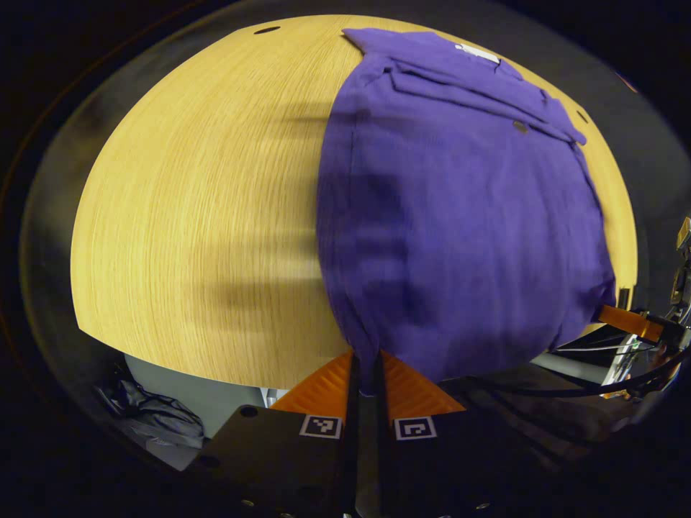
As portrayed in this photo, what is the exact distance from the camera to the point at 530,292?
0.484ft

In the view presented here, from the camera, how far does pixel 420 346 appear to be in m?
0.143

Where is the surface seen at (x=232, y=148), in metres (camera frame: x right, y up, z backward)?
(-0.097, 0.104, -0.156)

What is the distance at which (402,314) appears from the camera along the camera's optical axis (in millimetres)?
144

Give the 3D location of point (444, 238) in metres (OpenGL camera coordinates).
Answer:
(0.067, 0.016, -0.145)

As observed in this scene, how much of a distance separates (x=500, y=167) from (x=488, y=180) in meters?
0.024

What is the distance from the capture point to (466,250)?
14.5 centimetres

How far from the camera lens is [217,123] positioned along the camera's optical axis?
0.154 meters

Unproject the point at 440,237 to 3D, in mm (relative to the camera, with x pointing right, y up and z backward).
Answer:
(63, 17, -145)

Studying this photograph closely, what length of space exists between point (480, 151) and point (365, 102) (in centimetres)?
10.8

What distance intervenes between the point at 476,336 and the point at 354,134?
0.645 ft

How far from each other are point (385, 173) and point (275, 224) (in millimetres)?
84

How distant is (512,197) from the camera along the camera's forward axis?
0.147m

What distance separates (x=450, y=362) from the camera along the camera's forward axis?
0.143m

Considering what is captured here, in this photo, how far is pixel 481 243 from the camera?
14.5cm

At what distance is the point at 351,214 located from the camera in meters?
0.147

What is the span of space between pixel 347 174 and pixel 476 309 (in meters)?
0.143

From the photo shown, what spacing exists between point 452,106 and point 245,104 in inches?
7.51
